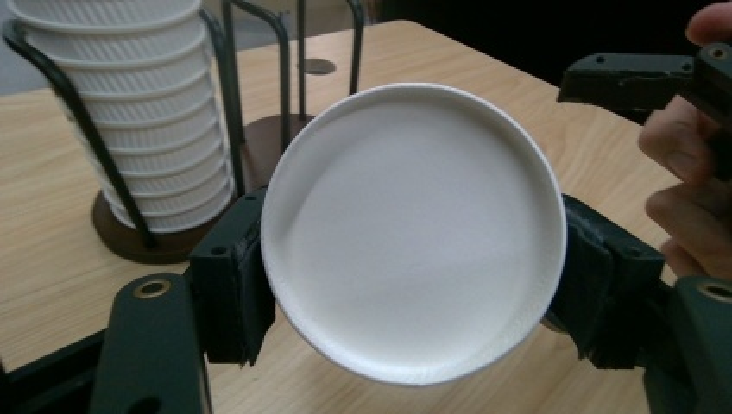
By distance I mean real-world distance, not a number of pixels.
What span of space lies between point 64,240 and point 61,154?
4.03 inches

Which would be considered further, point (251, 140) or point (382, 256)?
point (251, 140)

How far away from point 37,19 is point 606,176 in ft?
1.394

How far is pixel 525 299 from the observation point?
8.0 cm

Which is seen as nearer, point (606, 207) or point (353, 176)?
point (353, 176)

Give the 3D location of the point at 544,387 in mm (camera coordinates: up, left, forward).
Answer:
(-99, -99, 202)

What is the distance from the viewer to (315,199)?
0.282 feet

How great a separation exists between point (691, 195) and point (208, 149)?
24.0cm

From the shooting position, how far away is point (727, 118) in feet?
0.414

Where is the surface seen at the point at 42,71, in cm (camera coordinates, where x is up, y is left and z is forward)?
(5.6, 13.4, 15.4)

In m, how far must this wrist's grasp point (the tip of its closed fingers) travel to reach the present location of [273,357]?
0.130

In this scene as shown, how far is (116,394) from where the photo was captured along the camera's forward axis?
0.161ft

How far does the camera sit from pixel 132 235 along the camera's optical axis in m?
0.236

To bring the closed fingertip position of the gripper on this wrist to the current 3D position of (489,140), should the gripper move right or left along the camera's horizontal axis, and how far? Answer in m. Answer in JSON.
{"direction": "right", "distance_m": 0.018}

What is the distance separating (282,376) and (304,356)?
1.6 centimetres

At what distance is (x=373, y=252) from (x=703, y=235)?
0.146 metres

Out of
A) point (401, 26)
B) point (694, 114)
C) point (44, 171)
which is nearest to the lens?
point (694, 114)

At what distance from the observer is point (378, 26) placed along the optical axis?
59.8 centimetres

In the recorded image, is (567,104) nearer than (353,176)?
No

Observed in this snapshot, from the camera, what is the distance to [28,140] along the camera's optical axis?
311 millimetres

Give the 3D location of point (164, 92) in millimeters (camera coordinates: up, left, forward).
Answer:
(56, 98, 183)

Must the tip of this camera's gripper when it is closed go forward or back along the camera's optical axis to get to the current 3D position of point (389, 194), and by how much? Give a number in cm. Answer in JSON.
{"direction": "back", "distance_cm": 2.7}

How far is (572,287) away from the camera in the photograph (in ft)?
0.277

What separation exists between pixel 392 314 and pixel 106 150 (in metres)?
0.173

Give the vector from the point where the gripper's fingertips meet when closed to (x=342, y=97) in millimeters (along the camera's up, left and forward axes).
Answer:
(128, 35, 304)

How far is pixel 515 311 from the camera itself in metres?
0.080

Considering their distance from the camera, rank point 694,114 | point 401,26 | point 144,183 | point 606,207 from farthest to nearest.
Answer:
point 401,26, point 606,207, point 144,183, point 694,114
